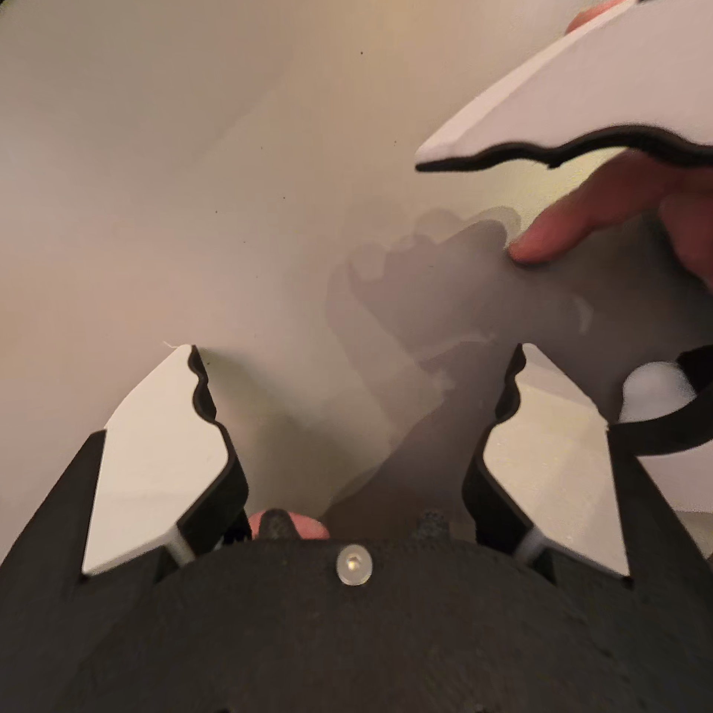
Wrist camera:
**For this image, determine the depth of point (x=629, y=531). (Unit: mm) Use a full sentence.**
The distance from the camera to point (x=629, y=531) comes out to 57 mm.

**Point (x=413, y=129) is how far from the camera, in mm? Use a full sentence.**
Seen from the camera, point (x=413, y=129) lies at a depth of 139 mm.

**What is the depth value of the bare grey table near (x=193, y=193), in mm? Use a full sentence.**
The bare grey table near (x=193, y=193) lies at roughly 138 mm from the camera.

**Estimate how far from the lens point (x=631, y=236) is. (Unit: mm) Tell me briefly.**
Looking through the camera, point (x=631, y=236) is about 136 mm away.

**Estimate the real-world distance between the bare grey table near (x=193, y=193) and point (x=629, y=531). (Unit: mm) Use a full sentence.**
The distance of the bare grey table near (x=193, y=193) from point (x=629, y=531) is about 185 mm.

**Please determine whether point (x=224, y=263) is closer to the camera than point (x=495, y=104).**
No.

**Is the separation between point (x=140, y=146) and the camera under 300 mm?**
Yes.

